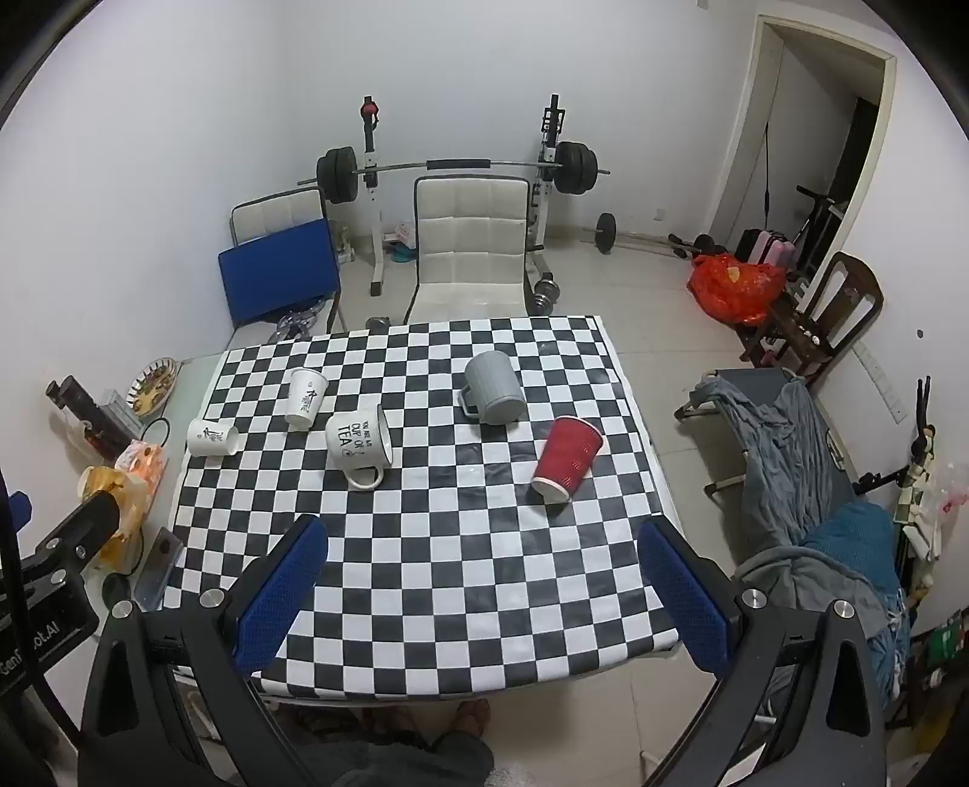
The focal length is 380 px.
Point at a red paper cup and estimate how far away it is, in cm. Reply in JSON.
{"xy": [573, 444], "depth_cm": 54.8}
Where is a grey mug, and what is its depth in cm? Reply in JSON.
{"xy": [492, 397], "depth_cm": 59.6}
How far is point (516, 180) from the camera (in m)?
1.103
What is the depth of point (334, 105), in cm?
148.2
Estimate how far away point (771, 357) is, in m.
1.810
